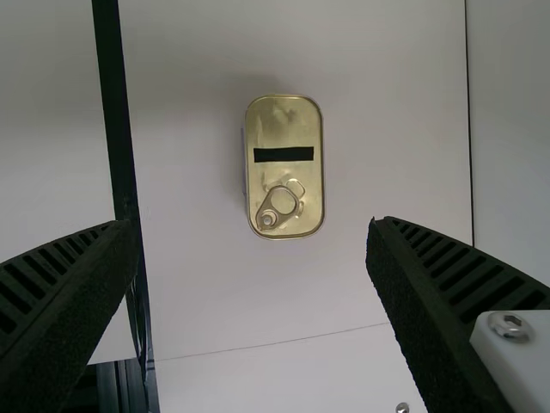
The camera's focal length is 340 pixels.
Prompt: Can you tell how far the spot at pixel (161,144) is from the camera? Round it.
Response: The spot at pixel (161,144) sits about 27 cm away.

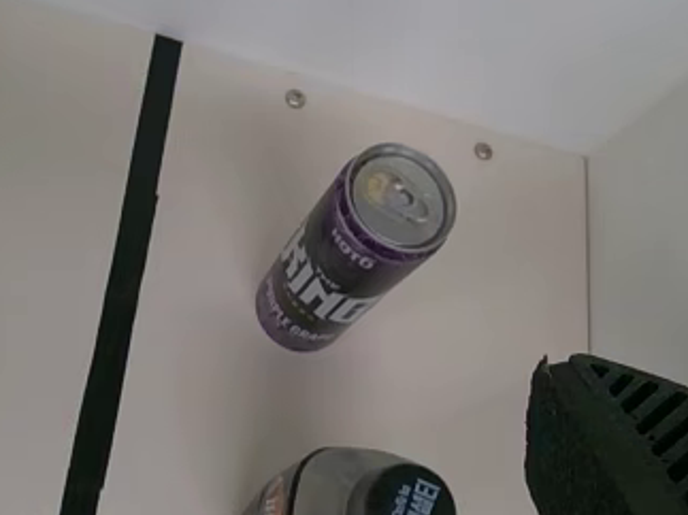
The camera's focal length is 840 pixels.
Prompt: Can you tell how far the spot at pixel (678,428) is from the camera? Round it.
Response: The spot at pixel (678,428) sits about 9 cm away.

